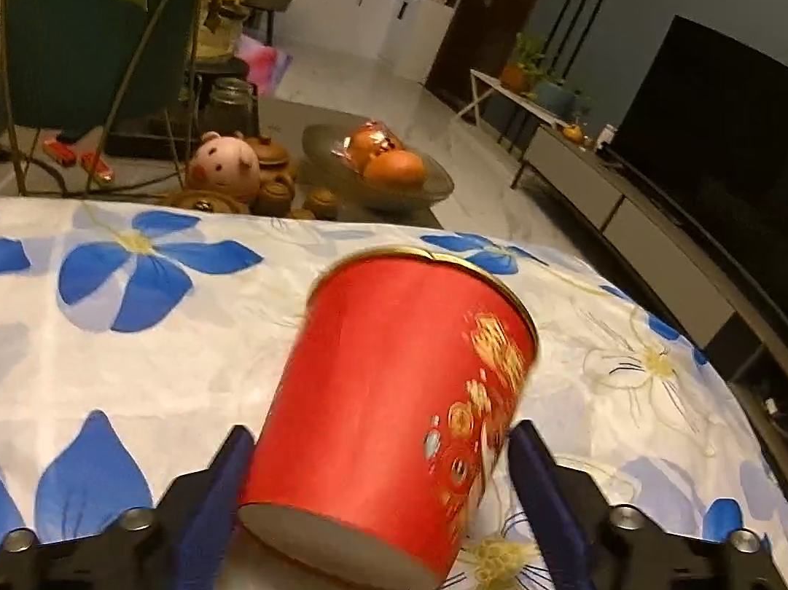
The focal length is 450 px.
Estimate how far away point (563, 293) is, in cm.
24.0
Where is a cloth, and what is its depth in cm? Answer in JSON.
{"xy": [24, 382], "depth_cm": 10.8}
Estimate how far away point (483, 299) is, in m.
0.119
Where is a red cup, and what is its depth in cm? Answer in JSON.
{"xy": [396, 411], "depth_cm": 9.4}
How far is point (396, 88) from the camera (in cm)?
322.4
